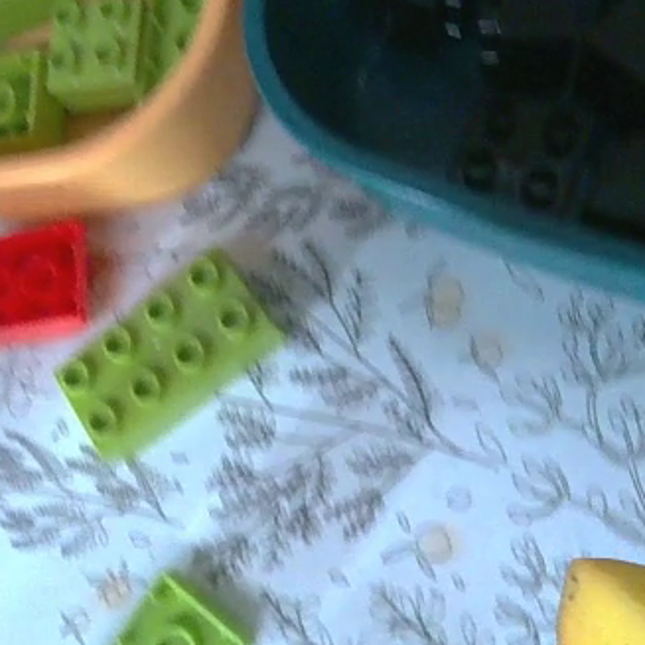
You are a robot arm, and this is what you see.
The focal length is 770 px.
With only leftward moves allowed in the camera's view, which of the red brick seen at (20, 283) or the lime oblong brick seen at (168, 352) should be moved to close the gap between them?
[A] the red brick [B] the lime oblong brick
[B]
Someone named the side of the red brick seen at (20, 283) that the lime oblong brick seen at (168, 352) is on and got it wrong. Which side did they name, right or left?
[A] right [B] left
[B]
